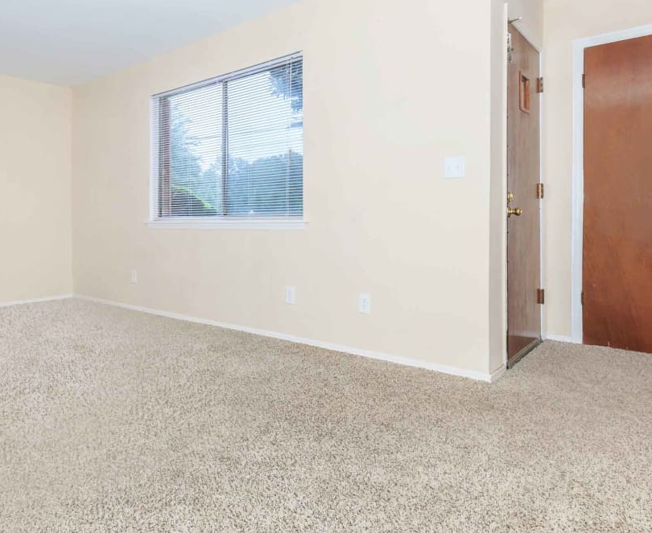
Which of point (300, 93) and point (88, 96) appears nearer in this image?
point (300, 93)

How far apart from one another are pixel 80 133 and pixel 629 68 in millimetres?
4966

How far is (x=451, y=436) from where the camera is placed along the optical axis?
6.01 feet

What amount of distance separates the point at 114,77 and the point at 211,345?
306 centimetres

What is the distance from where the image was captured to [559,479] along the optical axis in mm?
1544

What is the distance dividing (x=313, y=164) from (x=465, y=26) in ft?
4.00

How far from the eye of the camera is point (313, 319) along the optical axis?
125 inches

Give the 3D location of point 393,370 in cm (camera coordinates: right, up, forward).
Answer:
(37, -56, 264)

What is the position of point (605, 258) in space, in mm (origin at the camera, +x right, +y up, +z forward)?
(1774, 58, 3046)

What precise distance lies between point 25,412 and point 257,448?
3.60 ft

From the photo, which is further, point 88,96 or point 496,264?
point 88,96

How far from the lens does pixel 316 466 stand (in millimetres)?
1611

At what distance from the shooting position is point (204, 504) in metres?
1.40

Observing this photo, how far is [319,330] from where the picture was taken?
3152 millimetres

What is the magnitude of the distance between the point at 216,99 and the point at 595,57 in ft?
8.95

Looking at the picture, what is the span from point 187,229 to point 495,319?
2.55m

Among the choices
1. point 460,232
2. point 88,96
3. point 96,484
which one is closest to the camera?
point 96,484

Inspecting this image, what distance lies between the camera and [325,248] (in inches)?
121

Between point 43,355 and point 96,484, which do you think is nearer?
point 96,484

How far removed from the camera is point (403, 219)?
8.90 feet

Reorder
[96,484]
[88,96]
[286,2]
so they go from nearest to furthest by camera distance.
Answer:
1. [96,484]
2. [286,2]
3. [88,96]

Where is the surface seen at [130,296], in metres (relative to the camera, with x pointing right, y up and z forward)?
(-1.87, -0.28, 4.50)

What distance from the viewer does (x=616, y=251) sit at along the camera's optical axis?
300 cm
